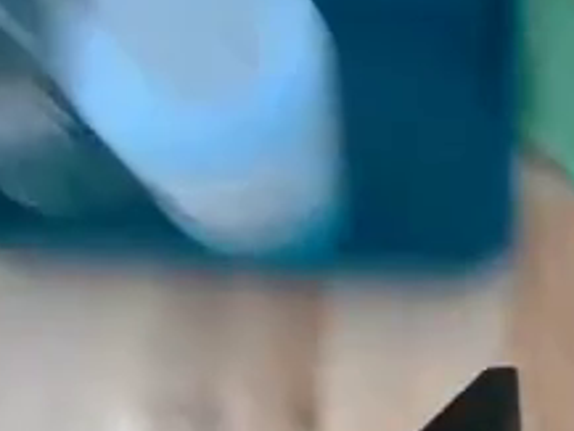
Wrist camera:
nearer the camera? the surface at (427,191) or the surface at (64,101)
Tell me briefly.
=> Pretty sure it's the surface at (64,101).
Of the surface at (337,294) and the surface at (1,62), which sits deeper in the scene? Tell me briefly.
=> The farther one is the surface at (337,294).
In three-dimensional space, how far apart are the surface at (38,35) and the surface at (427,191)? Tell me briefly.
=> ~202 millimeters
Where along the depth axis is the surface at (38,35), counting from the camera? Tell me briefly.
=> It's about 329 millimeters away.
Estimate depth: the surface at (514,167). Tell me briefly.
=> Around 405 millimeters.
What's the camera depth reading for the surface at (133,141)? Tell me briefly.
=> Somewhere near 312 millimeters.
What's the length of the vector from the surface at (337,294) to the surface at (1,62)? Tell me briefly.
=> approx 182 millimeters
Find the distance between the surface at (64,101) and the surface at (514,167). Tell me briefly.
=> About 196 millimeters.
